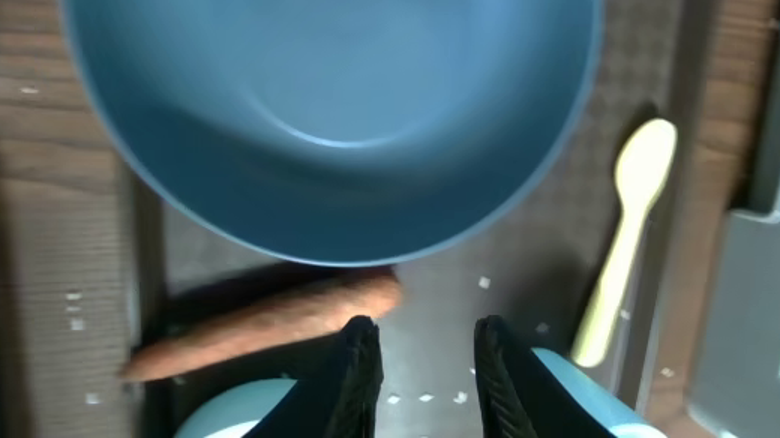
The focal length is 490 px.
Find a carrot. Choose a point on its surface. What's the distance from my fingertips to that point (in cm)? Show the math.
Where the fingertips would meet: pixel (417, 341), depth ≈ 9.5 cm
Carrot: pixel (306, 312), depth ≈ 22.8 cm
Ahead = object depth − fingertip depth = 22.8 − 9.5 = 13.3 cm
Right of the fingertips ≈ -5.3 cm
Down from the fingertips ≈ 3.4 cm
Straight-line distance = √(ahead² + right² + down²) = √(13.3² + (-5.3)² + 3.4²) = 14.7 cm
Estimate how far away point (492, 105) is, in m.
0.240
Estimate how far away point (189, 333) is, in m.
0.218
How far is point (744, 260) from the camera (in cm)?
31.3
